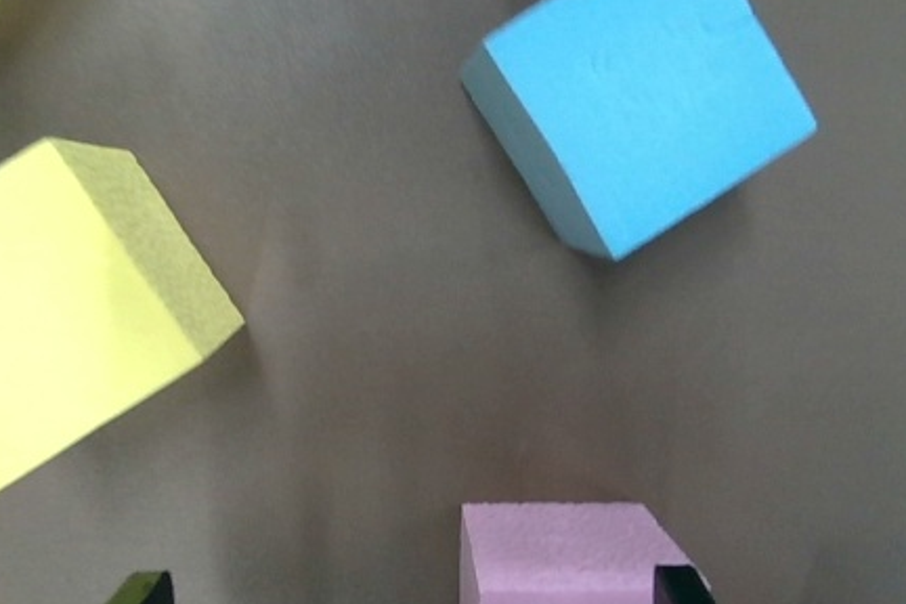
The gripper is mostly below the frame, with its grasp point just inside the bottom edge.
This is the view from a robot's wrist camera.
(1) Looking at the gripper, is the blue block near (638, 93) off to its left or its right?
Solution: right
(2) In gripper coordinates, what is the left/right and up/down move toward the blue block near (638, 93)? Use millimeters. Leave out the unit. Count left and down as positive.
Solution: [-51, -101]
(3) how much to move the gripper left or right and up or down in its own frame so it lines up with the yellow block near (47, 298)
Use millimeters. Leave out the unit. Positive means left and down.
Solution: [84, -55]
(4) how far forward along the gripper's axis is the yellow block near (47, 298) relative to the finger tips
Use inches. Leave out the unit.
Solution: 1.0
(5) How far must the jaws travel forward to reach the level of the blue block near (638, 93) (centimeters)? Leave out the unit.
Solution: 3.8
